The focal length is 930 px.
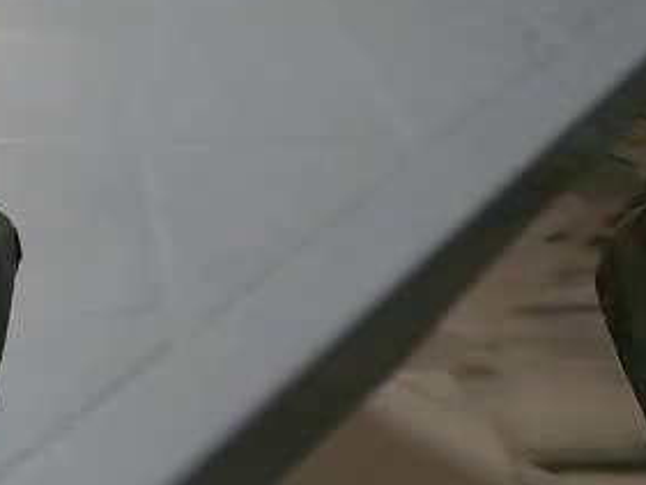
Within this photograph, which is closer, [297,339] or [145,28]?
[297,339]

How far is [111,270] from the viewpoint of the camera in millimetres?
303

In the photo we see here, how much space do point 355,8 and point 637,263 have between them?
0.429 metres

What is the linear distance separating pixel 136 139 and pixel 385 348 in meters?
0.140

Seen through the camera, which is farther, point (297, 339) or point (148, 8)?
point (148, 8)

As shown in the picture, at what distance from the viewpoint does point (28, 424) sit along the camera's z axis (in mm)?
246

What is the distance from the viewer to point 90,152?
0.366 metres

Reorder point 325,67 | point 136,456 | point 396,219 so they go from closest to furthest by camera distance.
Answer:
point 136,456 < point 396,219 < point 325,67

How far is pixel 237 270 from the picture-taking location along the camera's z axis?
0.307 meters

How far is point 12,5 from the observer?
49.8cm

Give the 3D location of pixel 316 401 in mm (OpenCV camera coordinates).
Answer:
(-3, 46, 280)

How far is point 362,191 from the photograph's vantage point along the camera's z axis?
352 millimetres

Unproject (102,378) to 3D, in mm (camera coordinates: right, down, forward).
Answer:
(-62, 38, 262)

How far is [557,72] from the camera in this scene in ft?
1.473

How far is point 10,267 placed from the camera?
10.2cm

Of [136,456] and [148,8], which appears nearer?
[136,456]

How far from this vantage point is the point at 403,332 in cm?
31.8

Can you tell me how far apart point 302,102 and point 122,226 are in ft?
0.390

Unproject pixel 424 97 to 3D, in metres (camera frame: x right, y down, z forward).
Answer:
(0.044, -0.065, 0.420)

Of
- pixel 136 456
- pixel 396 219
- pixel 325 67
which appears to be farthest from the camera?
pixel 325 67

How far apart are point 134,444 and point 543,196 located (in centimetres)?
22.0

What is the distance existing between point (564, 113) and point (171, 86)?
173mm

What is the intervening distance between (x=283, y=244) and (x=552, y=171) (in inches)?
5.37
